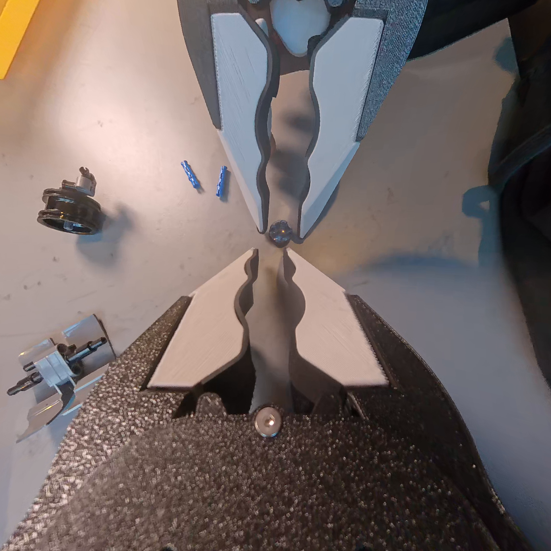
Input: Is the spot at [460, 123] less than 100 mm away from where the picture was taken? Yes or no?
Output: No.
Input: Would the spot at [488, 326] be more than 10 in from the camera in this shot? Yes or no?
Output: No.
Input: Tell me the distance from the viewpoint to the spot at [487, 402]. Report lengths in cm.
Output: Around 13.9 cm.
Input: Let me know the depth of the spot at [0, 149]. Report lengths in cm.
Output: Its depth is about 19.1 cm.
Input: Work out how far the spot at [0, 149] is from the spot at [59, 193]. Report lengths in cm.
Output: 11.2 cm
